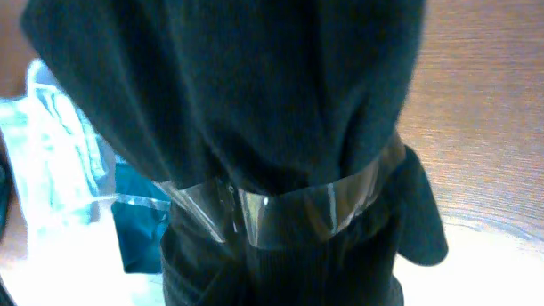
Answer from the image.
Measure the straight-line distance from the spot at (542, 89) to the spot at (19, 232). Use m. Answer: 0.855
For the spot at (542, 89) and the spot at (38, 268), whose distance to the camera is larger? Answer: spot at (38, 268)
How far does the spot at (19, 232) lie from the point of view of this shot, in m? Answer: 0.566
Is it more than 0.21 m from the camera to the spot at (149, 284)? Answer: Yep.
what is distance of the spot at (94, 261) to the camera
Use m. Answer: 0.499
